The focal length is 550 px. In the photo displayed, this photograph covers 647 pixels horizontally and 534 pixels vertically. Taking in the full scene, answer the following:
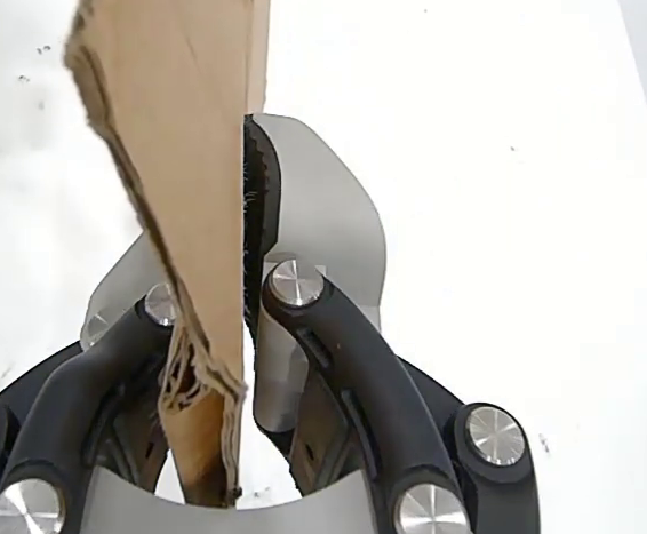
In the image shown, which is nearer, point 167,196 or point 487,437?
point 167,196

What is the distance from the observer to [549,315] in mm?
363

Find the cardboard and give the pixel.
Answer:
(198, 48)

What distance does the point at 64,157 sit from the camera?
259 mm

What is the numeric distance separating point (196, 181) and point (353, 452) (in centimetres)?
4.1

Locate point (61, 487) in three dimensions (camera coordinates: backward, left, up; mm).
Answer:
(-63, 30, -25)

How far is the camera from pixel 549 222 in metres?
0.38

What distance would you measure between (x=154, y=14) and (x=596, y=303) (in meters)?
0.38

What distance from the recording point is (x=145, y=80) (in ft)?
0.16

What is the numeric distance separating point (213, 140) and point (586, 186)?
1.243 ft

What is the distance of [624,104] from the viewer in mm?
424

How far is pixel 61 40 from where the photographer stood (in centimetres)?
26.5

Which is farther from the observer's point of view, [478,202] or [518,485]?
[478,202]

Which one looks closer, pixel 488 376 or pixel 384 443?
pixel 384 443

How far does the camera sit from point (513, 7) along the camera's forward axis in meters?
0.40

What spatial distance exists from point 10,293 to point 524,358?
282 millimetres

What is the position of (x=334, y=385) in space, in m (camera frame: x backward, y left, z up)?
(-0.082, 0.001, -0.017)

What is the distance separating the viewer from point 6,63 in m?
0.25
